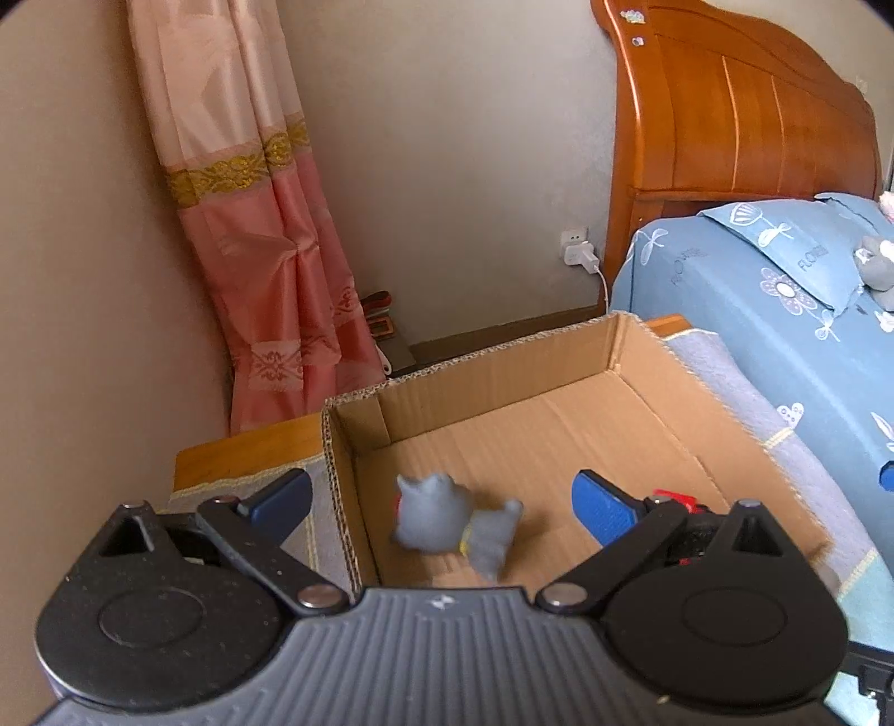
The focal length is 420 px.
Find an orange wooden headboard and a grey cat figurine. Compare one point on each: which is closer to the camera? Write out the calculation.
Orange wooden headboard: at (731, 109), depth: about 71.0 cm
Grey cat figurine: at (439, 517), depth: about 22.2 cm
Depths: 22.2 < 71.0
Answer: grey cat figurine
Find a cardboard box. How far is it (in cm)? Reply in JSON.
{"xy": [523, 414], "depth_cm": 33.0}
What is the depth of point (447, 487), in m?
0.225
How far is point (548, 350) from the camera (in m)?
0.314
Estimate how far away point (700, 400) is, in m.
0.252
